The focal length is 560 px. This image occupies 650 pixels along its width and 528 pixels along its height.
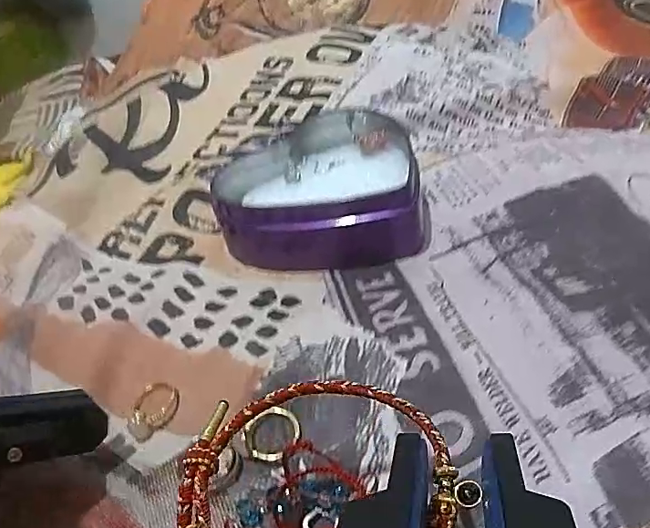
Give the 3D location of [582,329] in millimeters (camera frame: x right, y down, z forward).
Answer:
(89, 22, 181)

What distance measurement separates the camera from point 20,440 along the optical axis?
0.486ft

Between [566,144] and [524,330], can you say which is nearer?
[524,330]

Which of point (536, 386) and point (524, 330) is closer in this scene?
point (536, 386)

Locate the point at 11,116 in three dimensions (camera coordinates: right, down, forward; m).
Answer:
(-0.708, -0.332, 1.081)

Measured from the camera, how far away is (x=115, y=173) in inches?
13.56

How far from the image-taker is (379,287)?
0.752 feet

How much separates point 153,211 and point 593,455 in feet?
0.829

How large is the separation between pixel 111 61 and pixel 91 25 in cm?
82.1

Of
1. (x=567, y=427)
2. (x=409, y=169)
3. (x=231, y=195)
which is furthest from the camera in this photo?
(x=231, y=195)

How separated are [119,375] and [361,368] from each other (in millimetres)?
100

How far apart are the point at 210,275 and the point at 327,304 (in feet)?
0.220

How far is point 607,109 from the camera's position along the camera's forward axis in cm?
35.1

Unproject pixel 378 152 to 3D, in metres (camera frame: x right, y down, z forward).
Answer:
(0.026, -0.057, 0.283)

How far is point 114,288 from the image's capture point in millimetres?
260

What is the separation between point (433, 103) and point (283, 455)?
0.243 m

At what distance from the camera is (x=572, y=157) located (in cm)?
27.7

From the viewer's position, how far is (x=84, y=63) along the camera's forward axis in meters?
1.049

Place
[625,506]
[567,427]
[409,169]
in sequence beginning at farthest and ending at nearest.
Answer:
1. [409,169]
2. [567,427]
3. [625,506]

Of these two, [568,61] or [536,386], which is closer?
[536,386]

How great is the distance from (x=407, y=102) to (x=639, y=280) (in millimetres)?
200

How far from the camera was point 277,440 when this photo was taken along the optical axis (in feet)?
0.588

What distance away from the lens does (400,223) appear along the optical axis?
23.7 centimetres
